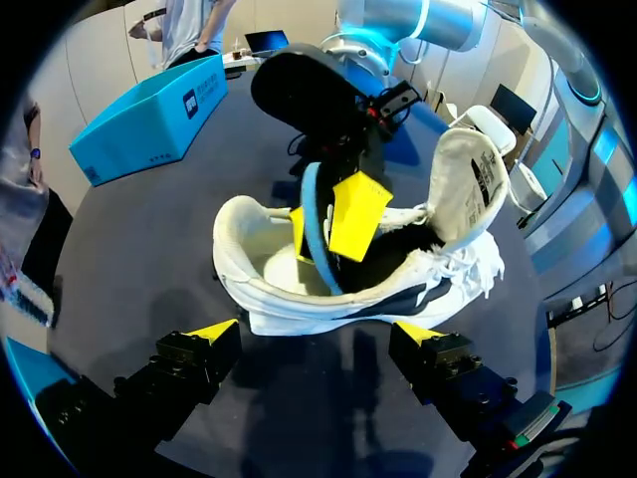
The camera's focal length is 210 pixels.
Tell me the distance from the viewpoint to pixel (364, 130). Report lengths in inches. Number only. 4.7
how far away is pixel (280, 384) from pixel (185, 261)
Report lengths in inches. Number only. 6.7
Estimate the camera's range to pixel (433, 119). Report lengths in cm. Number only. 45.9
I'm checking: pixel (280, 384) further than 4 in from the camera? yes
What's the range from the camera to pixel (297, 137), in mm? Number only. 326
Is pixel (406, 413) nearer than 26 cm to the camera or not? yes
